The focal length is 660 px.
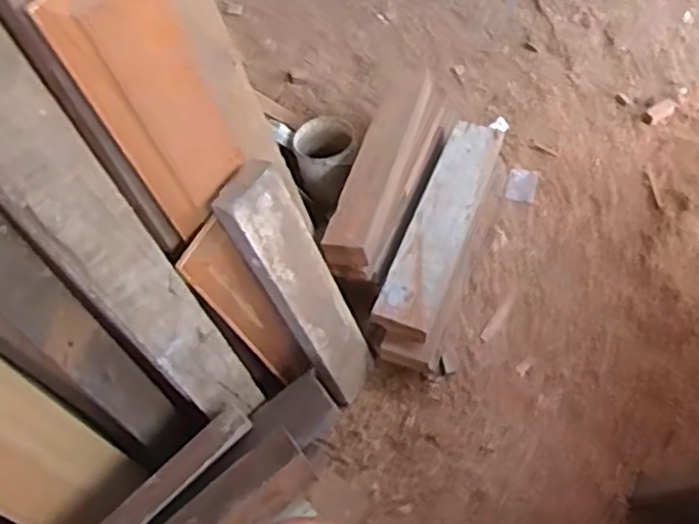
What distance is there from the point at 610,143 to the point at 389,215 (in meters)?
0.781

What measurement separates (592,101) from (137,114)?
5.087 ft

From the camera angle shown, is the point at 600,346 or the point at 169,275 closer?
the point at 169,275

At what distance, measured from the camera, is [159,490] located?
4.026 feet

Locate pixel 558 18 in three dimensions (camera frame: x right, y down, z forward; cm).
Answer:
(75.3, -87.6, 230.1)

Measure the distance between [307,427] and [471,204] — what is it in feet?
2.328

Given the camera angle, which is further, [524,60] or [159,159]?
[524,60]

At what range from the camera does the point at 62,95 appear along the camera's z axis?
894 millimetres

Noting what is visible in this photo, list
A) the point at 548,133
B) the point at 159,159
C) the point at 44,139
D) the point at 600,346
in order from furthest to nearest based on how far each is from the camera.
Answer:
the point at 548,133 → the point at 600,346 → the point at 159,159 → the point at 44,139

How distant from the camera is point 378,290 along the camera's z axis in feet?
5.228

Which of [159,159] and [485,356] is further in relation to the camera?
[485,356]

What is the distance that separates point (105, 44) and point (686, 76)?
188.6cm

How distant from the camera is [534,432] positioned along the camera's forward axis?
1.518 metres

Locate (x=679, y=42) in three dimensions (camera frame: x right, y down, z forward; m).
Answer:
(1.132, -0.754, 2.190)

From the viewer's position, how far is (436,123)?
1.820 m

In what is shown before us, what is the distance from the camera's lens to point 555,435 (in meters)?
1.499

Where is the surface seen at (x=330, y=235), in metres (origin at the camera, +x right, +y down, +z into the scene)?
(-0.045, -0.064, 1.561)

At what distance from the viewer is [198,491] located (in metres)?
1.293

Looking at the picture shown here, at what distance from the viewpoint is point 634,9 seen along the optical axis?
7.487 feet

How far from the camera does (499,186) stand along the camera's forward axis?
1870mm

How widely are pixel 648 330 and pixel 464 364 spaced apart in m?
0.437

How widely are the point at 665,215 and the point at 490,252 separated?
0.470 meters

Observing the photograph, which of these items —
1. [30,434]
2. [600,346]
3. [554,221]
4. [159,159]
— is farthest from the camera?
[554,221]
